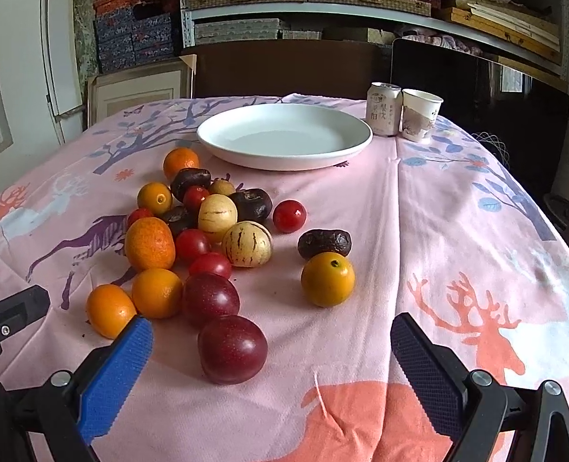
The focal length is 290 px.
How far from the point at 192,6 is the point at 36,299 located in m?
1.39

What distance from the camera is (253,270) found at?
231 mm

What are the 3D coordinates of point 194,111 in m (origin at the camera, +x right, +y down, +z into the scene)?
(-0.196, -0.264, 0.589)

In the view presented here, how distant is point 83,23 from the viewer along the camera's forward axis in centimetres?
100.5

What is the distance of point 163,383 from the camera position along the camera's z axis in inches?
5.77

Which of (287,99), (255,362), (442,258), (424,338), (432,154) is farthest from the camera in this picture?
(287,99)

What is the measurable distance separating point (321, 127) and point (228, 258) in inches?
13.47

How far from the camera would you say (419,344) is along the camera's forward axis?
8.5 centimetres

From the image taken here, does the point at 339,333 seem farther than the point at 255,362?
Yes

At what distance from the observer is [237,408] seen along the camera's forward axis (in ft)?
0.45

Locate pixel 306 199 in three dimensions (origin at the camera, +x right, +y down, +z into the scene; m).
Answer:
(0.024, -0.034, 0.313)

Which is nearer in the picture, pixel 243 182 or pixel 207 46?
pixel 243 182

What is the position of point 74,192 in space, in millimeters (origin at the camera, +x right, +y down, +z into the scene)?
(-291, -54, 332)

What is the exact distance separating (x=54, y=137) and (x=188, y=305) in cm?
154.6

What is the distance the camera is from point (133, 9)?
1067mm

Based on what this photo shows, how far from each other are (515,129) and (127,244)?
1453mm

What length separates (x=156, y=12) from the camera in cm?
116.5

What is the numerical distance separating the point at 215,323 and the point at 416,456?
0.14m

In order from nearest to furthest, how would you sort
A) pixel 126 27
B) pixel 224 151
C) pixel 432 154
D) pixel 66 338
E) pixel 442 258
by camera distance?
pixel 66 338
pixel 442 258
pixel 224 151
pixel 432 154
pixel 126 27

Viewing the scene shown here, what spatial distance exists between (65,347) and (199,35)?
1404 millimetres

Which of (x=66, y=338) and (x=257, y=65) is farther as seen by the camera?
(x=257, y=65)

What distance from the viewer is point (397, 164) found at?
383 millimetres

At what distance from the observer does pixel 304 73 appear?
1117mm
